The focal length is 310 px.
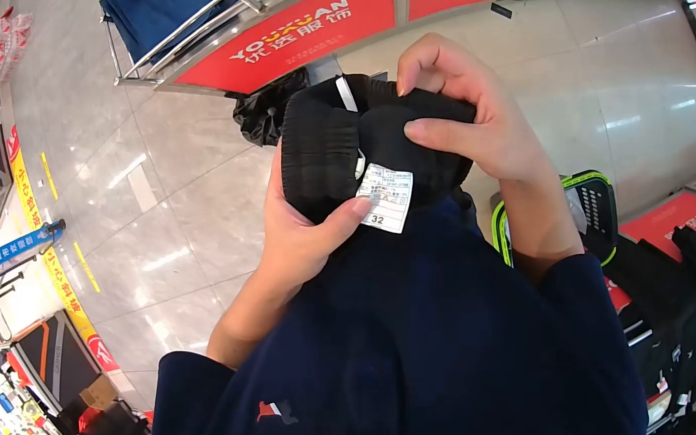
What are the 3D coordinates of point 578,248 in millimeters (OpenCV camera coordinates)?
(257, 26, 271)

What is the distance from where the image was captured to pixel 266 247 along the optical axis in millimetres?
244

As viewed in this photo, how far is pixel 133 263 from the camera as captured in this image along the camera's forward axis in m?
1.953

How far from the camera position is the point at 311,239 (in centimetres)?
21.4

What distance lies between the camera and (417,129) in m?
0.189

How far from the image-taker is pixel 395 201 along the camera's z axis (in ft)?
0.679

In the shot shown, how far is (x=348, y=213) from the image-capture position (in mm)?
204

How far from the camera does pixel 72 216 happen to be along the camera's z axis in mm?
2036

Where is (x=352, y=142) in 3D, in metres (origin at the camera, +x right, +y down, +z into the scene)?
(0.003, -0.046, 0.187)

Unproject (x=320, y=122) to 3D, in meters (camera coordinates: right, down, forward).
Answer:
(-0.017, -0.060, 0.189)

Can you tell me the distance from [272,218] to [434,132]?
13.0 centimetres

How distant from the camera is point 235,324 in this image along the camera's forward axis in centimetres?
31.0

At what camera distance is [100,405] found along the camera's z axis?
7.950 feet
